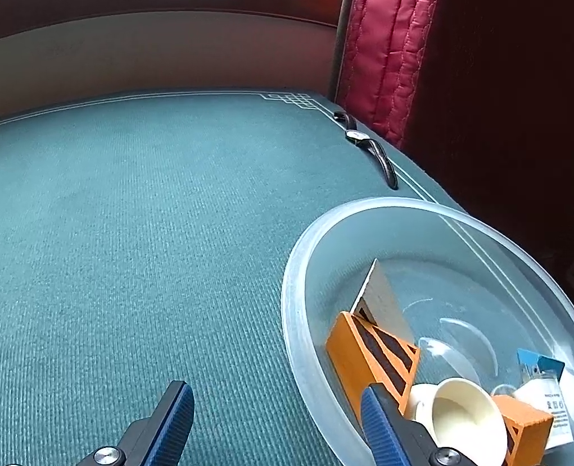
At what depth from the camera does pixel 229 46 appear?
19.59 inches

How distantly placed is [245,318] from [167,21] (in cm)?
48.1

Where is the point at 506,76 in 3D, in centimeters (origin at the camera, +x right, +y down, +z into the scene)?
(31.8, -24.8, 40.0)

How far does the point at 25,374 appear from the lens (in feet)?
0.398

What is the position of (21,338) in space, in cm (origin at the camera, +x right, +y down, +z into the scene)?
(-13.9, 4.8, 13.5)

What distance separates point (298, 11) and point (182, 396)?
597mm

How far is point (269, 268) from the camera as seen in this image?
210 millimetres

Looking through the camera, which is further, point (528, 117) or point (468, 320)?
point (528, 117)

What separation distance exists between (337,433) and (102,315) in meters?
0.130

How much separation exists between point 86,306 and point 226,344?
8.0cm

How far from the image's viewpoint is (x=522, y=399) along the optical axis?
5.61 inches

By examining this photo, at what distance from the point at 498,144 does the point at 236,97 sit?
41.3 cm

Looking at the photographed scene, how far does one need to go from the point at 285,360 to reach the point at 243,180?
0.168 metres

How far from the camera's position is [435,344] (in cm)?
18.6

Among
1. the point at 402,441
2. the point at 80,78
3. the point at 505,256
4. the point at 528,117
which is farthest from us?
the point at 528,117

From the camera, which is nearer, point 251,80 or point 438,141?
point 438,141

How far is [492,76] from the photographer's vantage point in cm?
39.2

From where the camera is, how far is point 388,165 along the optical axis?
1.129 ft

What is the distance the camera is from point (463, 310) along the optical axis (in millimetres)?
216

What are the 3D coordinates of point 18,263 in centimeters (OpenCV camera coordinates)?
(-17.0, 1.1, 17.2)

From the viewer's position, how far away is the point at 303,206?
271 mm

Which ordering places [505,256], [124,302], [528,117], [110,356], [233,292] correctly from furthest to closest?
[528,117]
[505,256]
[233,292]
[124,302]
[110,356]
